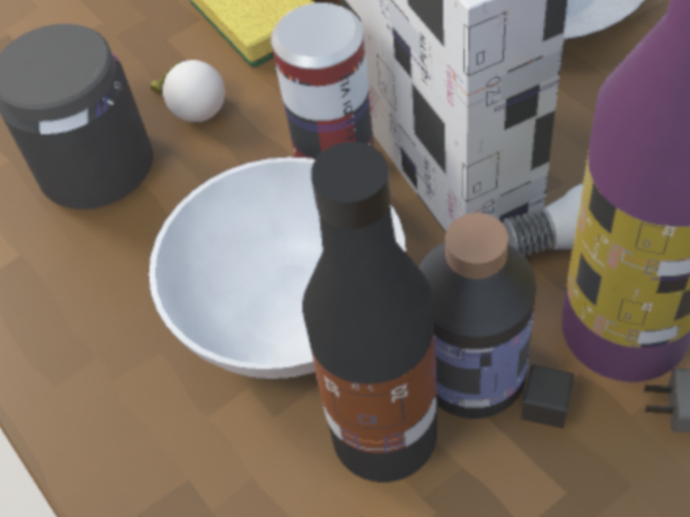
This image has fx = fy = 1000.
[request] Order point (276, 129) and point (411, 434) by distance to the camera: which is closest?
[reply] point (411, 434)
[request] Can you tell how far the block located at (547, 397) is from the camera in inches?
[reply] 21.5 in
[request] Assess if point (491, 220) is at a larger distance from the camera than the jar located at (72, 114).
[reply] no
